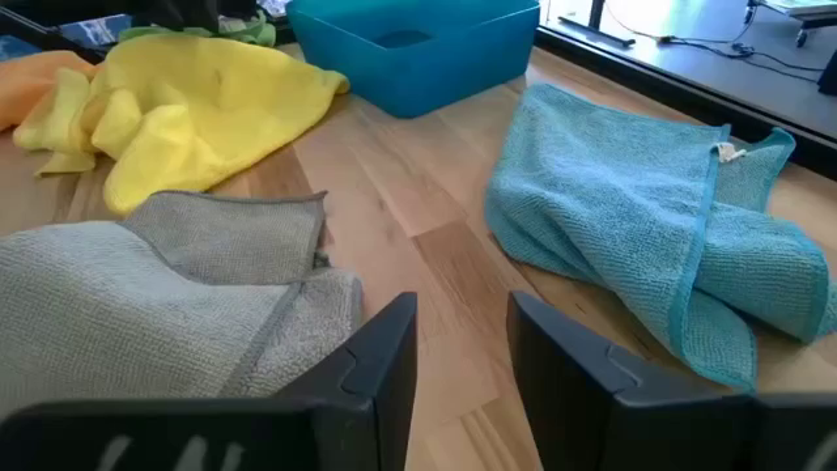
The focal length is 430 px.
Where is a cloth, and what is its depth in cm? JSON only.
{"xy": [213, 77], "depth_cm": 42.8}
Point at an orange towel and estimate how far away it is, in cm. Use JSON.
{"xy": [28, 72], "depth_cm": 45.0}
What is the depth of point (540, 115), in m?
0.342
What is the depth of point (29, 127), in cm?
40.2
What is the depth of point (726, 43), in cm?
267.0
